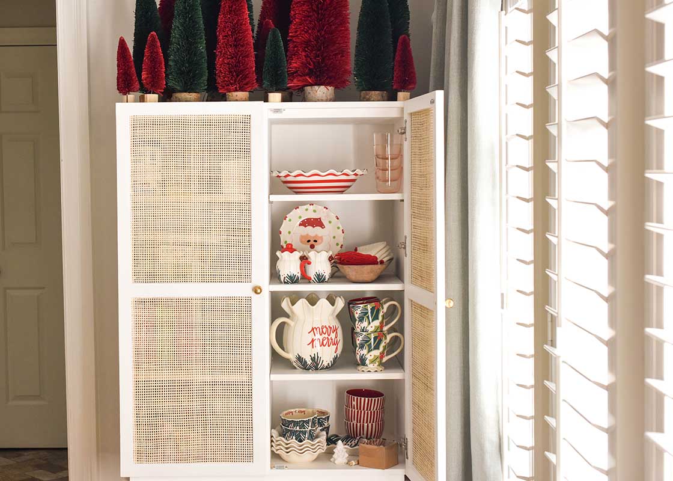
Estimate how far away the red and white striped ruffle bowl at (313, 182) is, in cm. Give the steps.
Edge pixels: (272, 173), (366, 173)
True span ≈ 31.8 cm
Apparent span = 366 - 272 = 94 px
Focal length ≈ 640 px
Distance = focal length × true span / apparent span = 640 × 31.8 / 94 = 216.5 cm
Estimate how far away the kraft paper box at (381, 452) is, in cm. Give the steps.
Edge pixels: (358, 454), (399, 454)
True span ≈ 13.5 cm
Apparent span = 399 - 358 = 41 px
Distance = focal length × true span / apparent span = 640 × 13.5 / 41 = 210.7 cm
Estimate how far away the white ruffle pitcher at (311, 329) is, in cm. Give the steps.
Edge pixels: (269, 333), (342, 333)
True span ≈ 24.8 cm
Apparent span = 342 - 269 = 73 px
Distance = focal length × true span / apparent span = 640 × 24.8 / 73 = 217.4 cm
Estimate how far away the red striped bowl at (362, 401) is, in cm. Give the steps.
Edge pixels: (344, 398), (385, 400)
True span ≈ 14.3 cm
Apparent span = √((385 - 344)² + (400 - 398)²) = 41 px
Distance = focal length × true span / apparent span = 640 × 14.3 / 41 = 223.2 cm
